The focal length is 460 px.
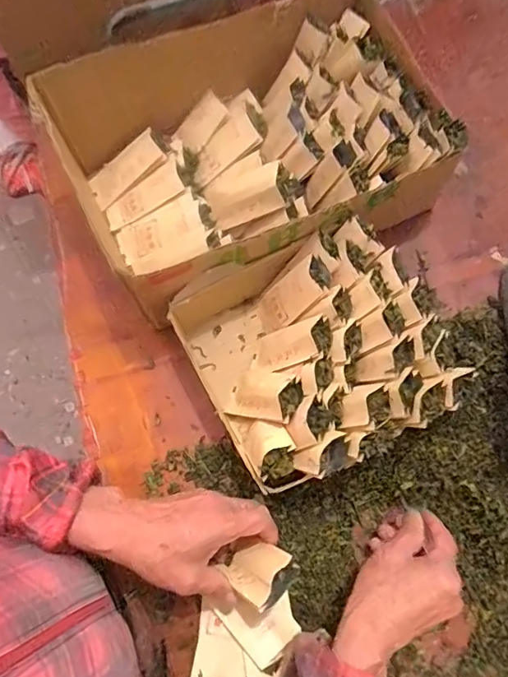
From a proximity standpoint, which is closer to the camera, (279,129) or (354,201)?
(354,201)

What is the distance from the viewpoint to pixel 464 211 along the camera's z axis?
0.589 metres

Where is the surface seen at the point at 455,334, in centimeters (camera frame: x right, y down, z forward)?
(23.2, -0.3, 52.9)

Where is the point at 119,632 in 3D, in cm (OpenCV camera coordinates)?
(-10.8, 23.5, 34.7)

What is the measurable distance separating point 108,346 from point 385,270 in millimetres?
323

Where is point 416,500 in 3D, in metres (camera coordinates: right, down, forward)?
(0.168, 0.168, 0.460)

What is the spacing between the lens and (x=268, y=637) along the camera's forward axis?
41.5 centimetres

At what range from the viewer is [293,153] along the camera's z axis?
1.734 feet

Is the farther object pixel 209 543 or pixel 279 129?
pixel 279 129

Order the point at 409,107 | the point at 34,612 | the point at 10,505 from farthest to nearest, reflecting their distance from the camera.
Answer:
the point at 409,107
the point at 10,505
the point at 34,612

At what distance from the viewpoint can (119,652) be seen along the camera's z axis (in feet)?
1.088

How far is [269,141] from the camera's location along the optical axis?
543 mm

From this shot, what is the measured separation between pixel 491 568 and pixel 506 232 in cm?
39.4

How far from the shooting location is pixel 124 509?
0.373m

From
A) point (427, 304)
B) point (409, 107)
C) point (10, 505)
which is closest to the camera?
point (10, 505)

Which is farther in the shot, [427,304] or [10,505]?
[427,304]

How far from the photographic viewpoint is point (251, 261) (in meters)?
0.485

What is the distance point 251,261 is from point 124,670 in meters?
0.381

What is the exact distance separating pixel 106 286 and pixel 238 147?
227mm

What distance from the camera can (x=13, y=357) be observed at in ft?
4.599

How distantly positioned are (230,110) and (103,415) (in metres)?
0.390

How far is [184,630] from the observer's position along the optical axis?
1.451 feet

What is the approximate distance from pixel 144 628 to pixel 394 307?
1.349 feet
